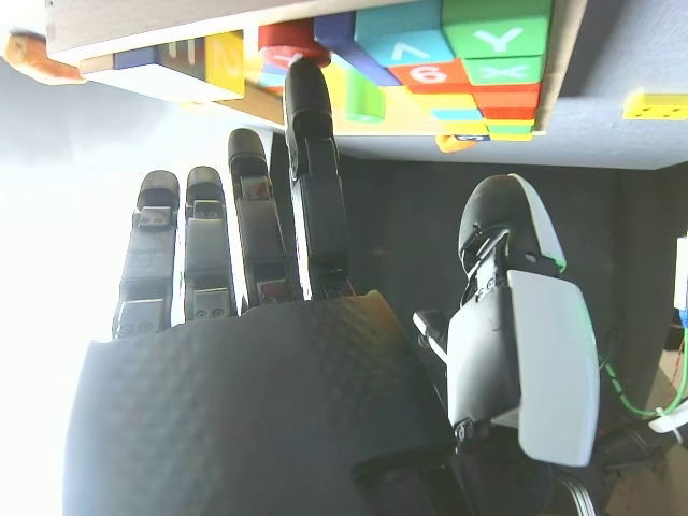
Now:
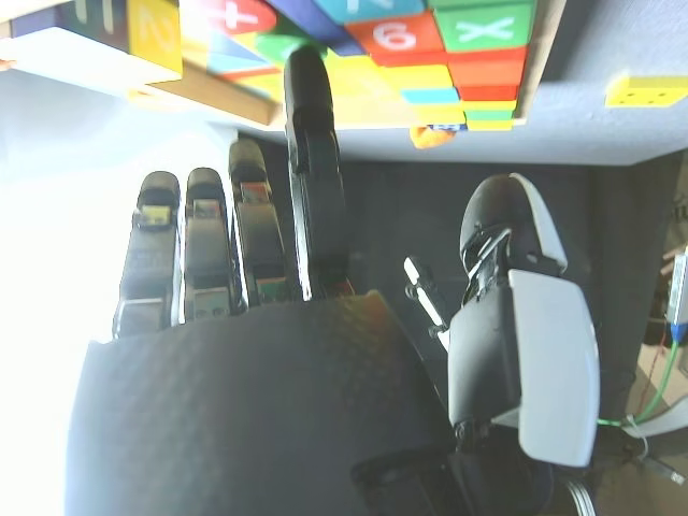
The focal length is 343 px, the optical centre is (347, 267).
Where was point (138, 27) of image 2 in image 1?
[212, 58]
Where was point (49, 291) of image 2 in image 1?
[104, 277]
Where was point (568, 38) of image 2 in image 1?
[583, 62]
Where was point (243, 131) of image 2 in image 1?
[278, 134]
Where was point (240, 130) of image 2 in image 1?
[275, 133]
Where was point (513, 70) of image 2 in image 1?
[529, 98]
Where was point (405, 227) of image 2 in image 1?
[428, 226]
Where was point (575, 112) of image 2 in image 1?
[596, 122]
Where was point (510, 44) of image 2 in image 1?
[525, 81]
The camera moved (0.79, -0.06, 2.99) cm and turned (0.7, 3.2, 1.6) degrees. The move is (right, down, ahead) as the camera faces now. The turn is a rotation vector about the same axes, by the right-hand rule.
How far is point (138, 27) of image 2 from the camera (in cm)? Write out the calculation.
In image 1: (212, 58)
Lens distortion: too large to triangulate
Depth: about 14.9 cm
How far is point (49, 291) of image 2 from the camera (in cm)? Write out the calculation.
In image 1: (104, 277)
Lens distortion: too large to triangulate
Depth: about 38.2 cm
